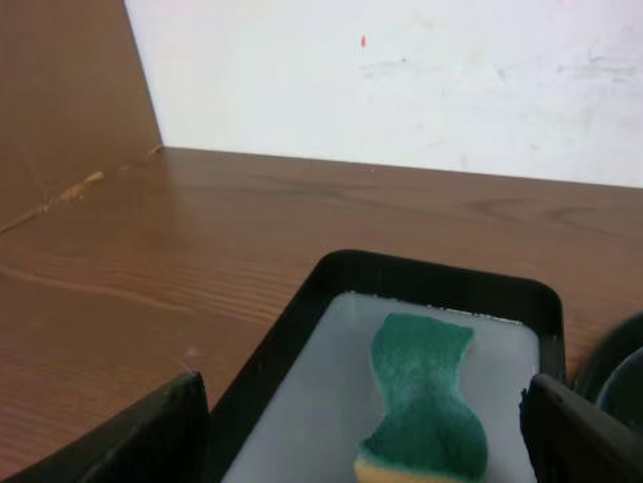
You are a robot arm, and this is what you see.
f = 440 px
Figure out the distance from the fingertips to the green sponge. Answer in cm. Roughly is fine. 16 cm.
